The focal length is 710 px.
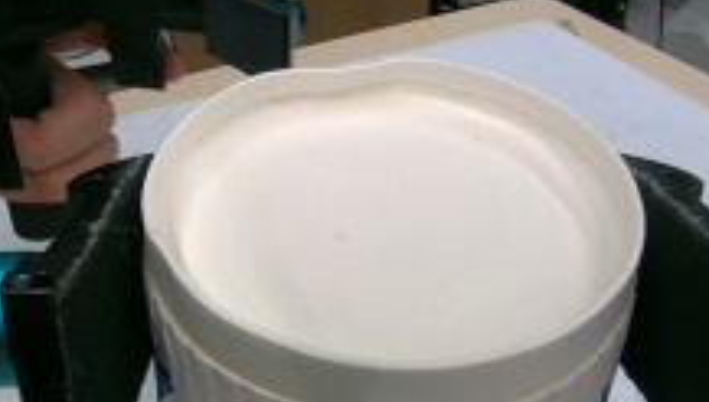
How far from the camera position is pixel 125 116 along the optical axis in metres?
0.516

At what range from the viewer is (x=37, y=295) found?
72mm

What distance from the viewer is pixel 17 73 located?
0.227m

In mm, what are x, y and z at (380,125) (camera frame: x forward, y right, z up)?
(103, 4, 11)

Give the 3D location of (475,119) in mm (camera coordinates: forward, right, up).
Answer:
(105, 17, 12)

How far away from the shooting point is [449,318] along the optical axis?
8.1cm

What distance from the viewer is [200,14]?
21.1cm

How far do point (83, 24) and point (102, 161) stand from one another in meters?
0.051

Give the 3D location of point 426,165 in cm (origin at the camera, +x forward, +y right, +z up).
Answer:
(9.8, 1.0, 0.5)

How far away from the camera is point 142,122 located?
0.505 metres

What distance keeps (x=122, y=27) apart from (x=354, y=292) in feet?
0.559

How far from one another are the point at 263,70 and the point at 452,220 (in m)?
0.122

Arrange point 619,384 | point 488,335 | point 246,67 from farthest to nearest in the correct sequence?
point 619,384, point 246,67, point 488,335

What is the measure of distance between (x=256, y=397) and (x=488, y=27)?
595 mm

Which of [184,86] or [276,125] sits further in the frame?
[184,86]

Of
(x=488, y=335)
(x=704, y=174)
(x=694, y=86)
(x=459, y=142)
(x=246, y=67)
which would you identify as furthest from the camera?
(x=694, y=86)

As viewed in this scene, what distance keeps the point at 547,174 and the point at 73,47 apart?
0.621ft

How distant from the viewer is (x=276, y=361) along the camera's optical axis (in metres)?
0.073

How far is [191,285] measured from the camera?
78mm

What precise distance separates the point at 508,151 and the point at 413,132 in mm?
13

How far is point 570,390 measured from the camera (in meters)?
0.079

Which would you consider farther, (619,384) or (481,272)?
(619,384)
